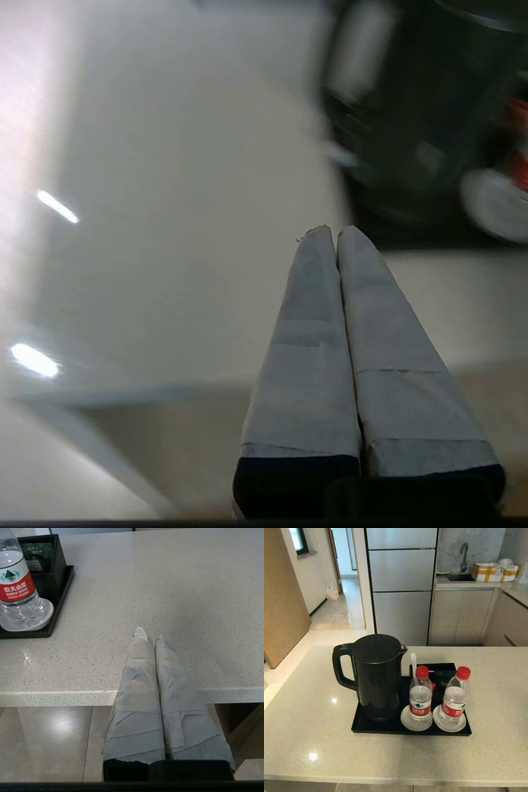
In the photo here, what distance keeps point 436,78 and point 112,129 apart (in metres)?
0.378

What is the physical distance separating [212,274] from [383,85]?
0.823 ft

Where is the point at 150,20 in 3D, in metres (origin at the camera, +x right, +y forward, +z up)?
(-0.163, 0.715, 0.351)

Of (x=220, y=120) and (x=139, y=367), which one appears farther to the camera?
(x=220, y=120)

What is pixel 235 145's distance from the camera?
597 mm

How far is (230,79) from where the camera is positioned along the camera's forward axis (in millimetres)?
658

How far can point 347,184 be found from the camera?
1.867 ft

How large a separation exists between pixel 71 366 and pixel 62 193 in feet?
0.661

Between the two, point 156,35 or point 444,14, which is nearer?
point 444,14

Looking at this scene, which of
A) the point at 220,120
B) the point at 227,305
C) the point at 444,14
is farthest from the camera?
the point at 220,120

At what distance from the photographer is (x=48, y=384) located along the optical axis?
44.4 cm

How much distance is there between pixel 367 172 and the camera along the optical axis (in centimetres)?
53.7

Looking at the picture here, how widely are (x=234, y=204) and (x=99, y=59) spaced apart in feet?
0.990

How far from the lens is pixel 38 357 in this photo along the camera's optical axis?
1.491 feet

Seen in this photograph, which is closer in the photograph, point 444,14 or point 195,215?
point 444,14

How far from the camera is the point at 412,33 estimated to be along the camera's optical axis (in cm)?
41.1

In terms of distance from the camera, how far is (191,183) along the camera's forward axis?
1.849ft

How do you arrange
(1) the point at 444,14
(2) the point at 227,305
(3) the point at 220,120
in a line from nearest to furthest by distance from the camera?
(1) the point at 444,14 → (2) the point at 227,305 → (3) the point at 220,120

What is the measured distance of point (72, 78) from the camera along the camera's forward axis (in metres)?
0.642

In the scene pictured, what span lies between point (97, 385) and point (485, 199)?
45.5cm

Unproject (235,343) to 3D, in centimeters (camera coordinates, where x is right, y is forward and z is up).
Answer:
(-2.7, 46.6, -7.6)

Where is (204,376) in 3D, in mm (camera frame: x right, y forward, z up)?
(-54, 449, -103)

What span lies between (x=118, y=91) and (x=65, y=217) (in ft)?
0.656
